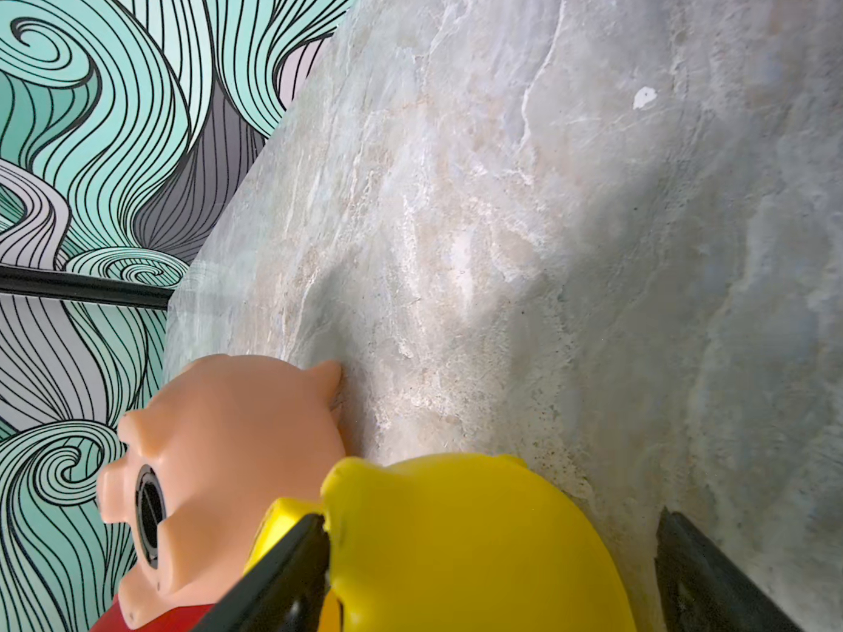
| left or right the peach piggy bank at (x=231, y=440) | left |
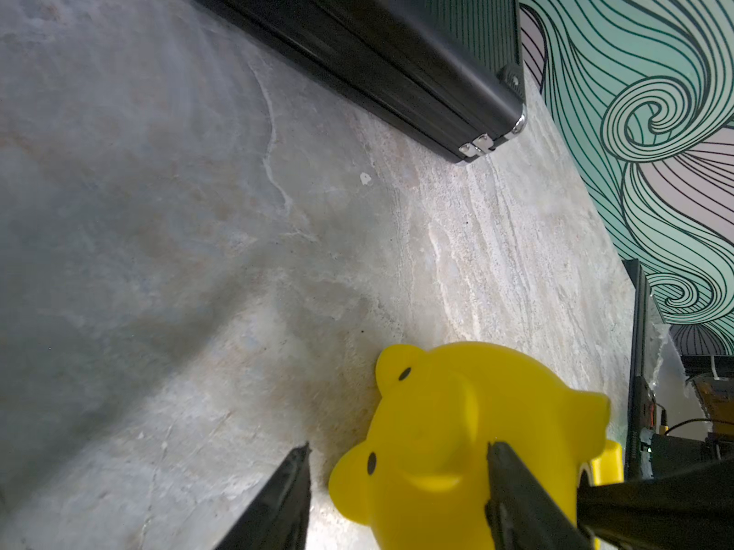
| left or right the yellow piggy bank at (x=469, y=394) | right |
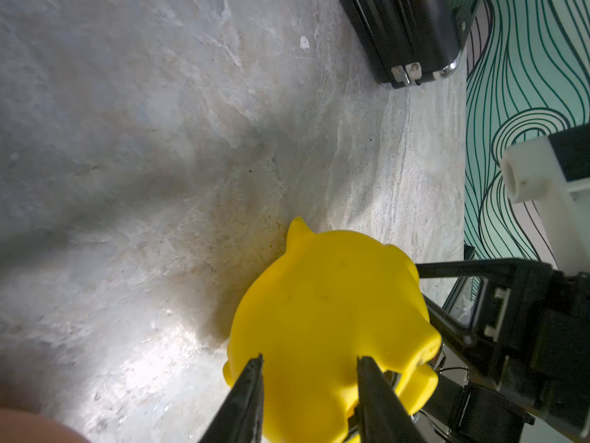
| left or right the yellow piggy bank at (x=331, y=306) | right |
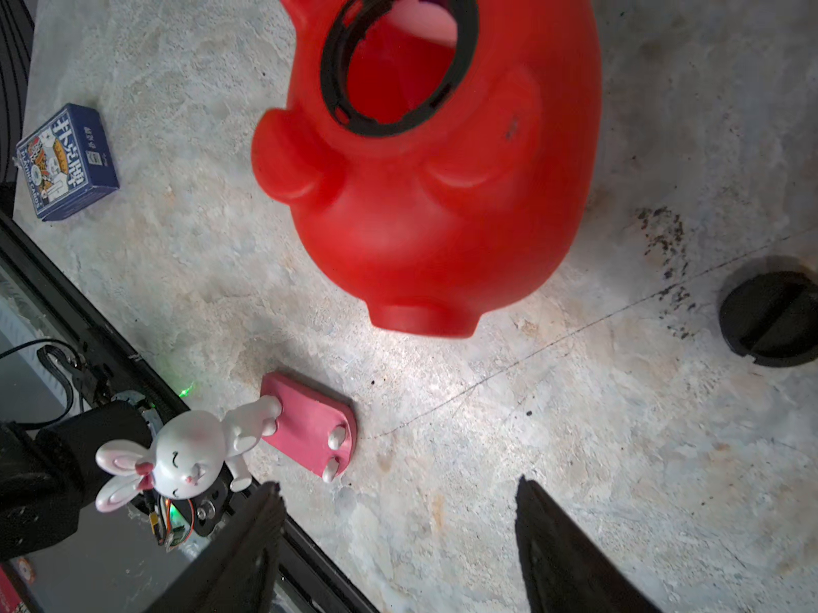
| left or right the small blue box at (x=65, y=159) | left |
